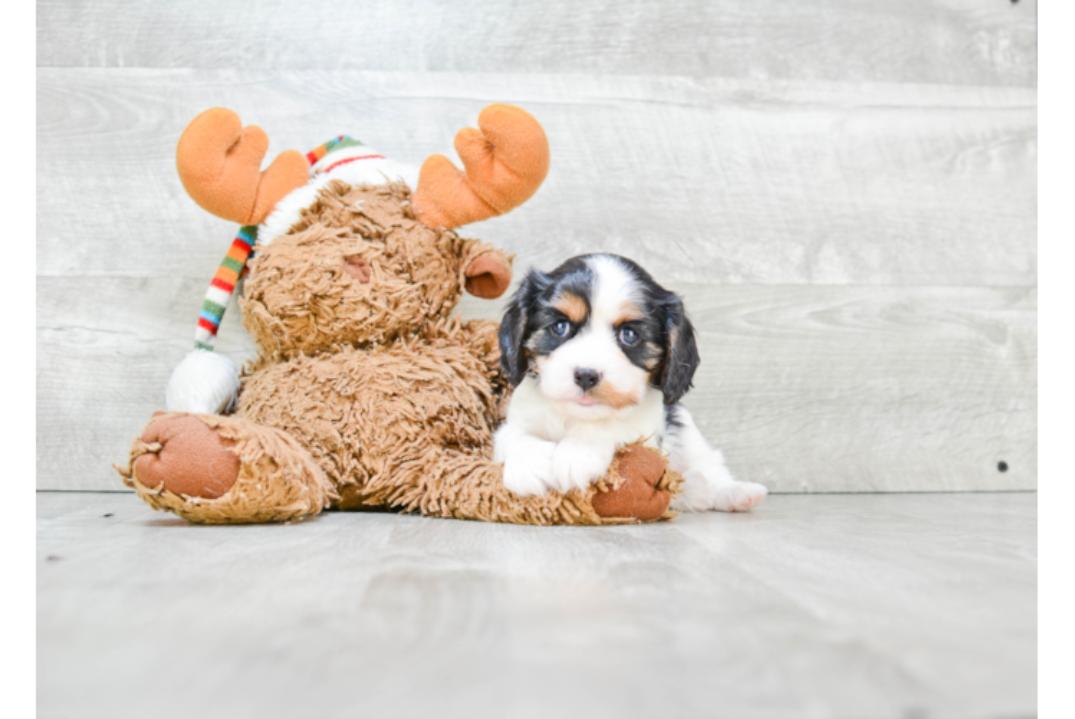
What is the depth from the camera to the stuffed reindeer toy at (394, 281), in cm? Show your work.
Opposite edges: (115, 467), (670, 471)
Physical size across the view ~ 38.8 cm
Size in the image = sqrt((670 - 115)**2 + (471 - 467)**2) = 555 px
Focal length ~ 1070 px
Distance = focal length * physical size / size in the image = 1070 * 38.8 / 555 = 74.8 cm
